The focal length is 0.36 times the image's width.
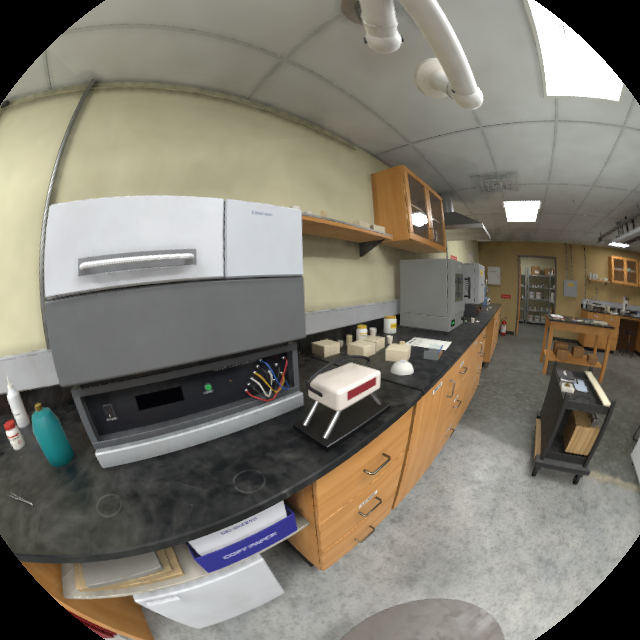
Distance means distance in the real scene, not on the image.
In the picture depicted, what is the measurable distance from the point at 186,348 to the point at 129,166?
90.9cm

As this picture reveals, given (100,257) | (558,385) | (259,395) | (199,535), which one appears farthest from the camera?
(558,385)

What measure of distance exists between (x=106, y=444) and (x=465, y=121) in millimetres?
2334

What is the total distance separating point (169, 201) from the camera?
1.246 ft

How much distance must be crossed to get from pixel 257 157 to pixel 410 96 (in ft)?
3.27

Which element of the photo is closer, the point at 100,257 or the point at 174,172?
the point at 100,257

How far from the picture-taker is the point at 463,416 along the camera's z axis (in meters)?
1.89

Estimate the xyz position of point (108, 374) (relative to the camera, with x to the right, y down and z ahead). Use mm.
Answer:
(-442, 114, 334)

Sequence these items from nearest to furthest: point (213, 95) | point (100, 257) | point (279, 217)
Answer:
point (100, 257) → point (279, 217) → point (213, 95)

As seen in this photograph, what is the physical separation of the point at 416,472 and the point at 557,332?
6023 mm

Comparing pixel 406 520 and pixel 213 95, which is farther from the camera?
pixel 406 520

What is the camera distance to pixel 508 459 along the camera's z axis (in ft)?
3.78

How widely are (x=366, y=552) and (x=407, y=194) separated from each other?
2289 mm

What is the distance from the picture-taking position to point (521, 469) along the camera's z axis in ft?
3.28

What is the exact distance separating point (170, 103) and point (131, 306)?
44.97 inches

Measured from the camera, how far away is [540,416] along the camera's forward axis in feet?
4.26

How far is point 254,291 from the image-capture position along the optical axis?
562 mm

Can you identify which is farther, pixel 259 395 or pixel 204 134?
pixel 204 134

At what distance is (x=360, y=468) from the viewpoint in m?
0.60

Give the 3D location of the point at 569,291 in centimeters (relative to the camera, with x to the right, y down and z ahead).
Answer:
(600.5, -68.6, 322.3)

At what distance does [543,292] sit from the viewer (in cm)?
528.5

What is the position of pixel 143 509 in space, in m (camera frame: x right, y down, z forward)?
(-0.350, 0.375, 0.252)

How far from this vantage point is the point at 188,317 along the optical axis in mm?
456
